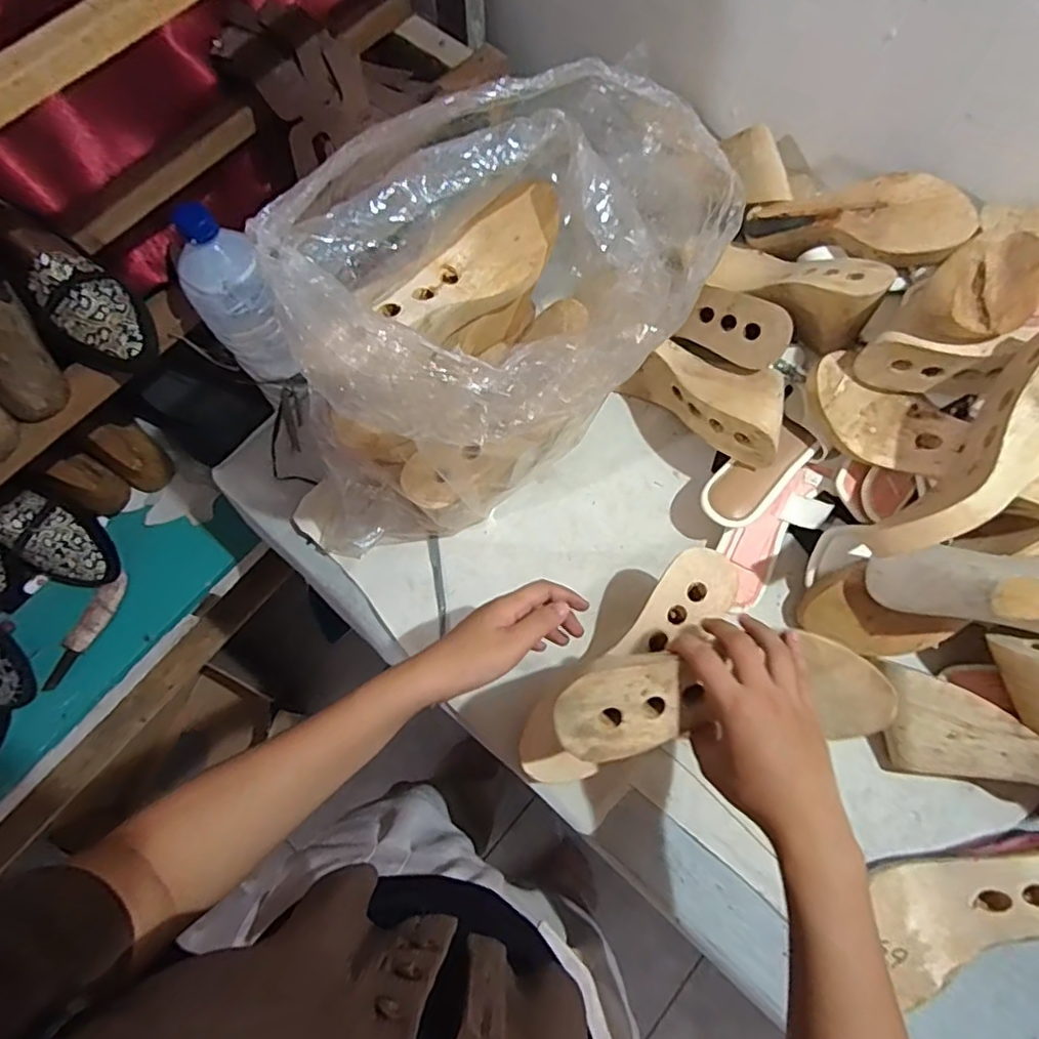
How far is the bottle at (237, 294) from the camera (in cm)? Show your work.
Opposite edges: (192, 201), (262, 386)
True size across the line of sight ≈ 20.0 cm
Size in the image = √((262 − 192)² + (386 − 201)²) = 198 px
Focal length ≈ 610 px
Distance from the camera = focal length × true size ÷ size in the image = 610 × 20.0 ÷ 198 = 61.6 cm
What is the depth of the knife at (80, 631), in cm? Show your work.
Opposite edges: (126, 573), (46, 692)
True size across the line of sight ≈ 16.7 cm
Size in the image = √((126 − 46)² + (692 − 573)²) = 143 px
Distance from the camera = focal length × true size ÷ size in the image = 610 × 16.7 ÷ 143 = 71.2 cm
